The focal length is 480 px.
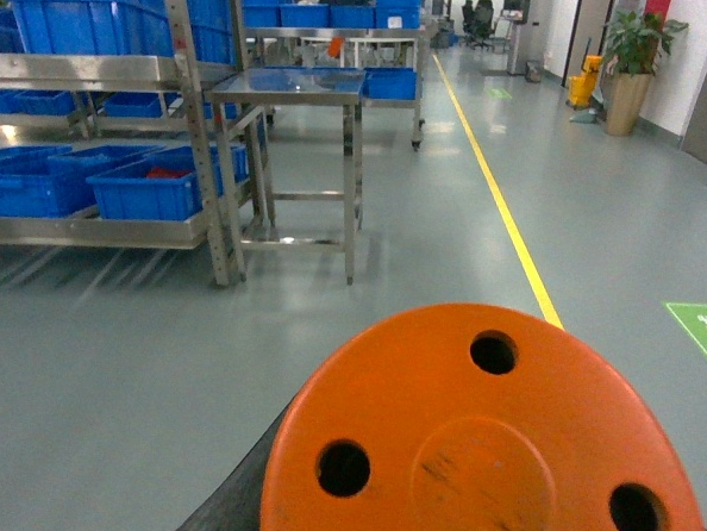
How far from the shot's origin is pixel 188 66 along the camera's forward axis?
161.0 centimetres

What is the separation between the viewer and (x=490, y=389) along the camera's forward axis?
8.2cm

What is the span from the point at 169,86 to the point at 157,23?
0.254m

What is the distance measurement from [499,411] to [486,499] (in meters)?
0.015

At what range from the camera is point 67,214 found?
1864mm

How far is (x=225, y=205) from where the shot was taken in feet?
7.103

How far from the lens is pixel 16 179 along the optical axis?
1.791 metres

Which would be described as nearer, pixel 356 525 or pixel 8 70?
pixel 356 525

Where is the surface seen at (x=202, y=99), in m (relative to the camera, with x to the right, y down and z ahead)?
(-0.531, -0.586, 1.721)

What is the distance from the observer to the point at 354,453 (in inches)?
3.08

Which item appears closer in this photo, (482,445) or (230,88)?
(482,445)

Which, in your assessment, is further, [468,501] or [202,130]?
[202,130]

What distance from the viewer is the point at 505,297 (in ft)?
6.533

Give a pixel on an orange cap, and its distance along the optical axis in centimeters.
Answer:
(485,443), 7.6 centimeters

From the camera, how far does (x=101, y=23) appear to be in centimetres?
146.4

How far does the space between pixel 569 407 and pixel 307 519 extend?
4.6 cm

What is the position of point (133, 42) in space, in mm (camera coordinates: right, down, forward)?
(-683, -695, 1527)

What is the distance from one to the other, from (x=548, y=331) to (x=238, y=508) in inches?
2.50
